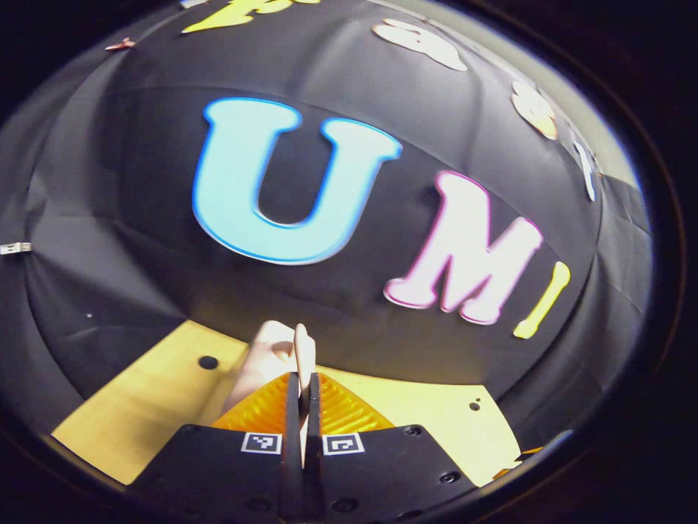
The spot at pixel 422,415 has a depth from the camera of 52.8 centimetres.
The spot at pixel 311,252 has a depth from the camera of 41.2 centimetres.
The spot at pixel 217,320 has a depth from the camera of 55.1 centimetres.
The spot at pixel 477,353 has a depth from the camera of 58.9 centimetres.
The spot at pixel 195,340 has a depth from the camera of 51.9 centimetres.
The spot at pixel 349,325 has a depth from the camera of 52.2 centimetres.
